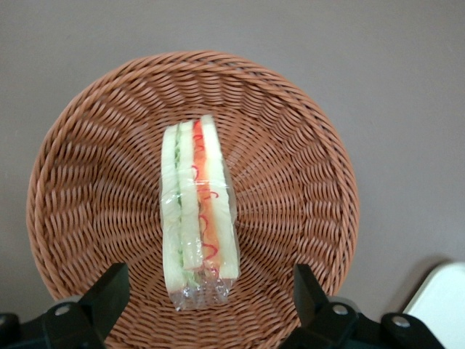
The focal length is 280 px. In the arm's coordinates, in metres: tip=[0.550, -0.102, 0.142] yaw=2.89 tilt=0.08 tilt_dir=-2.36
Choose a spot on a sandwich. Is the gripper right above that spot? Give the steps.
Sandwich: at (197, 211)
Spot straight below the gripper: (214, 257)
Gap right in the picture ≈ -0.012 m
Gap up in the picture ≈ 0.026 m
Picture right, in the arm's axes = (cos(yaw), sin(yaw)) = (cos(2.89), sin(2.89)) = (-0.969, 0.249)
Picture up, in the arm's axes = (-sin(yaw), cos(yaw)) = (-0.249, -0.969)
Move = gap right * picture right + gap up * picture up = -0.012 * (-0.969, 0.249) + 0.026 * (-0.249, -0.969) = (0.005, -0.028) m
New position = tip + move = (0.550, -0.102) + (0.005, -0.028) = (0.555, -0.130) m
Distance to move = sqrt(0.005^2 + (-0.028)^2) = 0.028 m
Lined up (within 0.02 m)? 0.028 >= 0.02, so no
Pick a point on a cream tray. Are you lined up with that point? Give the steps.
Cream tray: at (445, 298)
Spot straight below the gripper: (214, 257)
Gap right in the picture ≈ 0.263 m
Gap up in the picture ≈ -0.106 m
Picture right, in the arm's axes = (cos(yaw), sin(yaw)) = (cos(2.89), sin(2.89)) = (-0.969, 0.249)
Picture up, in the arm's axes = (-sin(yaw), cos(yaw)) = (-0.249, -0.969)
Move = gap right * picture right + gap up * picture up = 0.263 * (-0.969, 0.249) + (-0.106) * (-0.249, -0.969) = (-0.228, 0.168) m
New position = tip + move = (0.550, -0.102) + (-0.228, 0.168) = (0.322, 0.066) m
Distance to move = sqrt((-0.228)^2 + 0.168^2) = 0.283 m
Lined up (within 0.02 m)? 0.283 >= 0.02, so no
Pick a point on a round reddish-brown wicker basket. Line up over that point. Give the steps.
Round reddish-brown wicker basket: at (290, 145)
Spot straight below the gripper: (214, 257)
Gap right in the picture ≈ 0.075 m
Gap up in the picture ≈ 0.073 m
Picture right, in the arm's axes = (cos(yaw), sin(yaw)) = (cos(2.89), sin(2.89)) = (-0.969, 0.249)
Picture up, in the arm's axes = (-sin(yaw), cos(yaw)) = (-0.249, -0.969)
Move = gap right * picture right + gap up * picture up = 0.075 * (-0.969, 0.249) + 0.073 * (-0.249, -0.969) = (-0.091, -0.052) m
New position = tip + move = (0.550, -0.102) + (-0.091, -0.052) = (0.459, -0.154) m
Distance to move = sqrt((-0.091)^2 + (-0.052)^2) = 0.105 m
Lined up before moving (within 0.02 m)? 0.105 >= 0.02, so no
